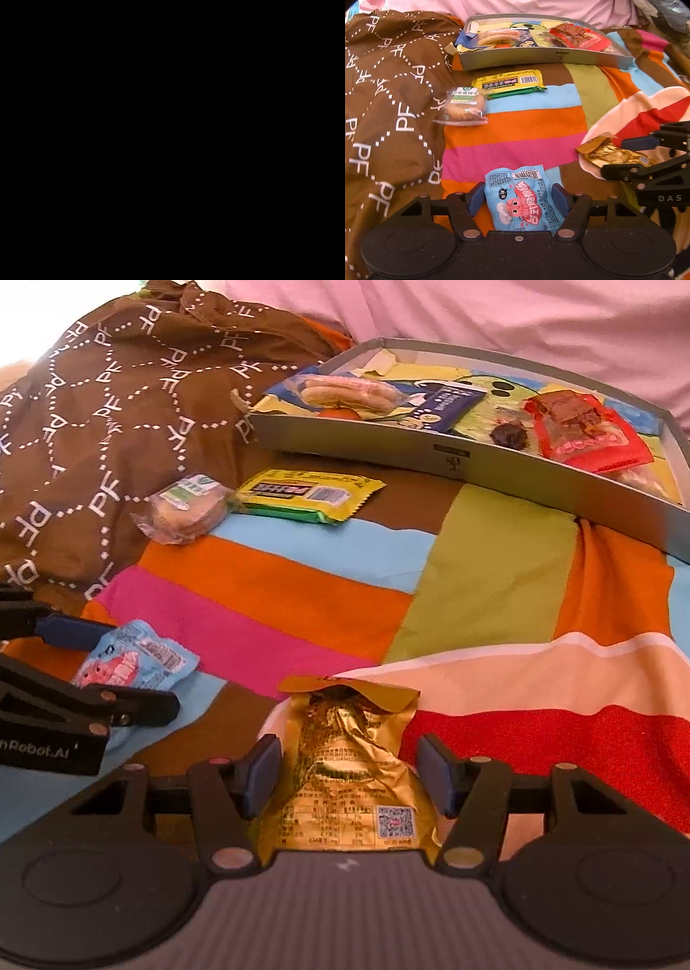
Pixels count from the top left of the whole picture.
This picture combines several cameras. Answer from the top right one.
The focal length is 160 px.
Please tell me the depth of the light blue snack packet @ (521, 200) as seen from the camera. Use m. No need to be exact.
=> 0.13
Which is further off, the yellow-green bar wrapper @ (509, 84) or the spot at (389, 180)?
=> yellow-green bar wrapper @ (509, 84)
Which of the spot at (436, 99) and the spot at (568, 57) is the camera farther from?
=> spot at (568, 57)
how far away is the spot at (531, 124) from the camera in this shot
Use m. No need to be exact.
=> 0.20
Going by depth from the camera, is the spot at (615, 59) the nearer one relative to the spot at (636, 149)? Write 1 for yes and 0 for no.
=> 0
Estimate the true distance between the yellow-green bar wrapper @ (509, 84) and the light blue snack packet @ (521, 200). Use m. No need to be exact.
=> 0.16
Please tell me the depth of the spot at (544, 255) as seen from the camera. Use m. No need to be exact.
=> 0.05
